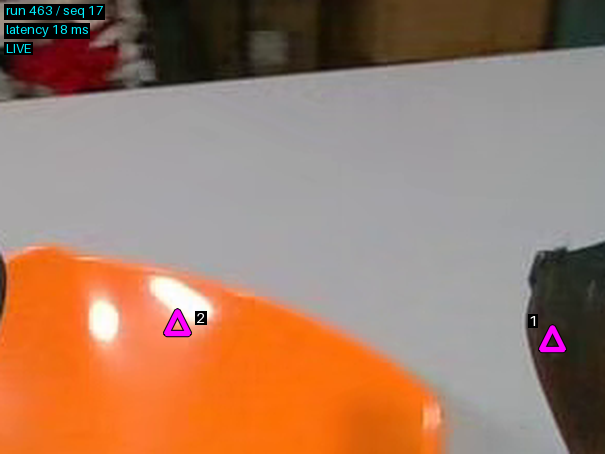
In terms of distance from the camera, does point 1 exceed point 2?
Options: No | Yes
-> No
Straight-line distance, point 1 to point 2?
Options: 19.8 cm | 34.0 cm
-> 19.8 cm
